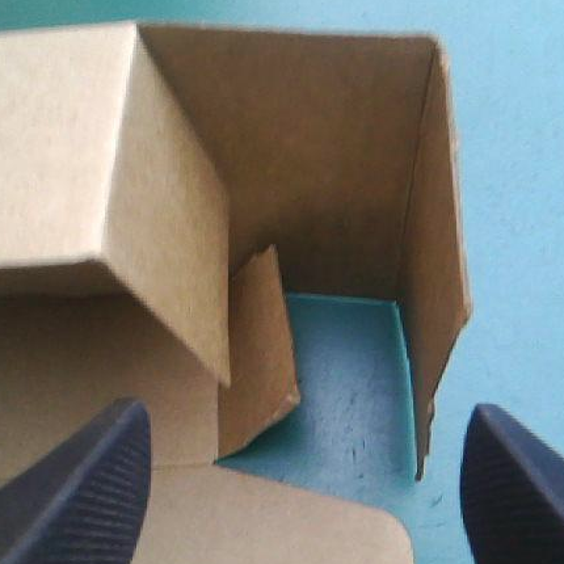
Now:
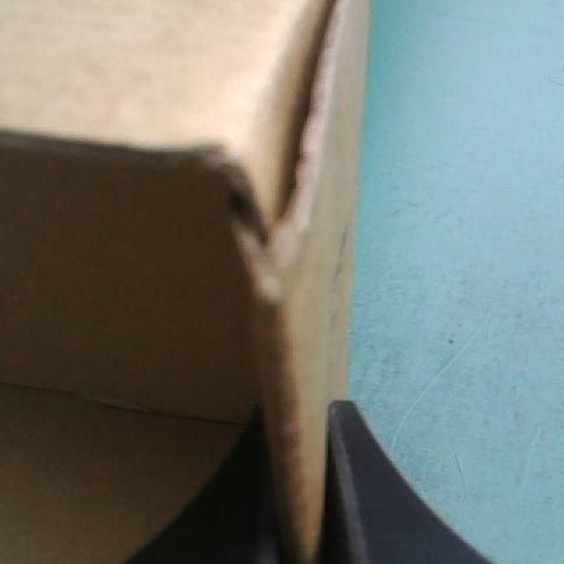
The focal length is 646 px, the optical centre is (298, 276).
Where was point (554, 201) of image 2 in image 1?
[313, 16]
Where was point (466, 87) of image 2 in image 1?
out of view
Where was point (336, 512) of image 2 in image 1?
on the gripper
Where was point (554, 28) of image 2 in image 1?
out of view
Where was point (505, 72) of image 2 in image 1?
out of view
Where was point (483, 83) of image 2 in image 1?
out of view
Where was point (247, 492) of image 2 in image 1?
on the gripper
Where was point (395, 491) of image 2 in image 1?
on the gripper
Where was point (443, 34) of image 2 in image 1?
out of view
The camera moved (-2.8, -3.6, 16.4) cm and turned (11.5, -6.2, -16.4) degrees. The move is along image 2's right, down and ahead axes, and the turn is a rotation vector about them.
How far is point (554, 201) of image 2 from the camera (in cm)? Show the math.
Same point in image 1: (313, 16)
Lens distortion: small
Corrected for the turn = (313, 16) rotated by (-11.5, 6.2, 16.4) degrees = (432, 177)
Parallax in x = 432 − 554 = -122 px
Pixels from centre = 432 − 298 = 134 px
Depth = (focal length × move right − pixels from centre × move ahead) / parallax = (646 × (-2.8) − 134 × 16.4) / (-122) = (-1808.8 − 2197.6) / (-122) = -4006.4 / (-122) = 32.8 cm
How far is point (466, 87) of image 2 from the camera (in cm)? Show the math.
Same point in image 1: out of view, so can't triangulate
Depth ≈ 39.0 cm
